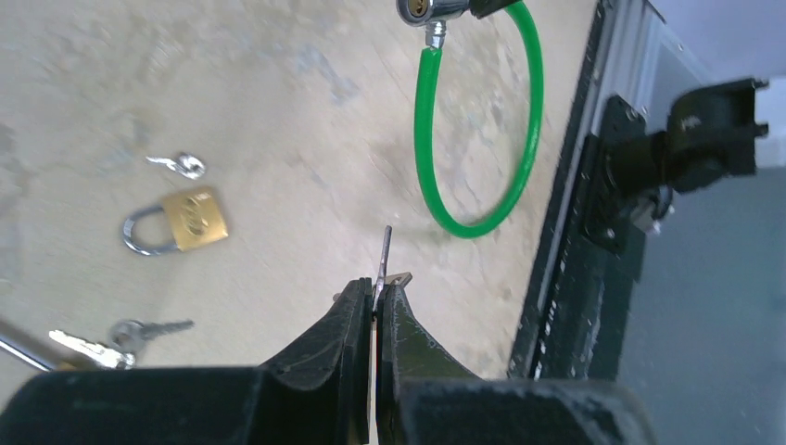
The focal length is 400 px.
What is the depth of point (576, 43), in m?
0.499
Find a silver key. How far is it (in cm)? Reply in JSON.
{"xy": [132, 333], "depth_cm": 24.3}
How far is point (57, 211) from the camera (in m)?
0.236
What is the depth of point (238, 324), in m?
0.273
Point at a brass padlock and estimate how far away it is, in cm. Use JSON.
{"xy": [189, 208], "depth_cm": 25.8}
